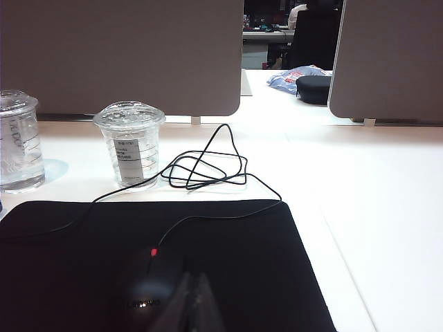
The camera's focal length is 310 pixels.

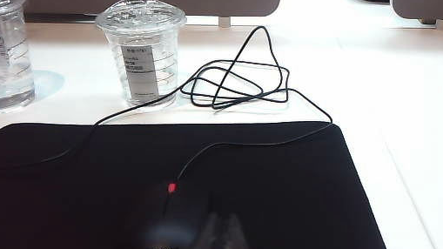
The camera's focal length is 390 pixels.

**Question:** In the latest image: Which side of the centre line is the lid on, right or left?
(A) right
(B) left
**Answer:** B

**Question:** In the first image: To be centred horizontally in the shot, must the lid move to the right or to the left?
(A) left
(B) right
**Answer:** B

